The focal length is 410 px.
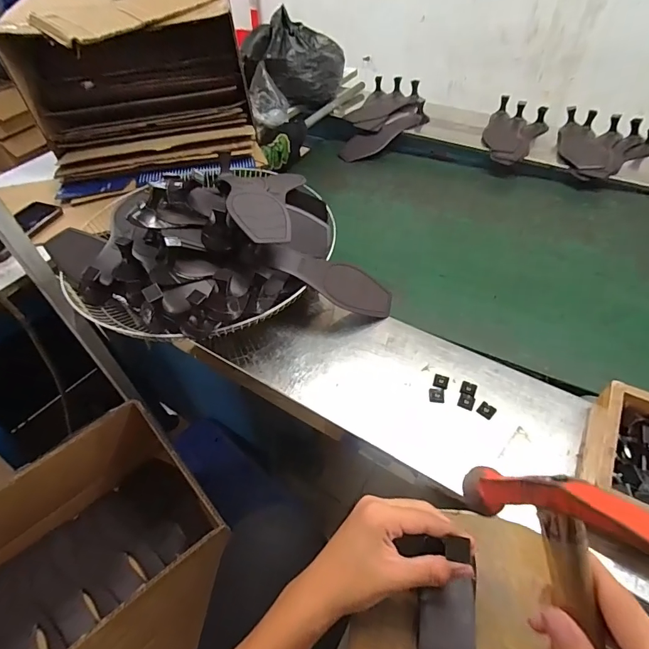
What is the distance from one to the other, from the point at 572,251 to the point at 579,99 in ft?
4.526

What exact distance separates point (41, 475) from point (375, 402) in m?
0.602

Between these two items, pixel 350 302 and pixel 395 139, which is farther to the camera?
pixel 395 139

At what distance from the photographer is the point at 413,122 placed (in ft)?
3.616

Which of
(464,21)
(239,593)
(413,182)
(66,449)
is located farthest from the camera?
(464,21)

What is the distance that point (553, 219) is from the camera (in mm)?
845

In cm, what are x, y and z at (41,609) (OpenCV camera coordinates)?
(-49.7, 49.8, 72.5)

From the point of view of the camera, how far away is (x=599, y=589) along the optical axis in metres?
0.233

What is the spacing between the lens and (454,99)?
6.481 feet

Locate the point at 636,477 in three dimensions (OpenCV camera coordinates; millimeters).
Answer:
(324, 158, 437)

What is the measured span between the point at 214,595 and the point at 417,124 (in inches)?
44.39

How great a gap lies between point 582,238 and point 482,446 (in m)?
0.534

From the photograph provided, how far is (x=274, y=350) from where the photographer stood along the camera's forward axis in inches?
24.11

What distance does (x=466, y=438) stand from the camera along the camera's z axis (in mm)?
507

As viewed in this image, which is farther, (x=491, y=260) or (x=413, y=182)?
(x=413, y=182)

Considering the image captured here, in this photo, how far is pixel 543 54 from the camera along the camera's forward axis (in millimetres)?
1662

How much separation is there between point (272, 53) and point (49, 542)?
128.2cm

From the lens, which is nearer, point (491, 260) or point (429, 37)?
point (491, 260)

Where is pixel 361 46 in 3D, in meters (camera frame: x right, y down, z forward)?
(0.194, -1.474, 2.125)

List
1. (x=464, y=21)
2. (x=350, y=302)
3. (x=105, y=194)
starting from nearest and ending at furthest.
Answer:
(x=350, y=302) → (x=105, y=194) → (x=464, y=21)

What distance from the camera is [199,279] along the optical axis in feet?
1.782

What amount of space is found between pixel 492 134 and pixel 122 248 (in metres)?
0.919

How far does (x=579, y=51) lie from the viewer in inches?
63.57
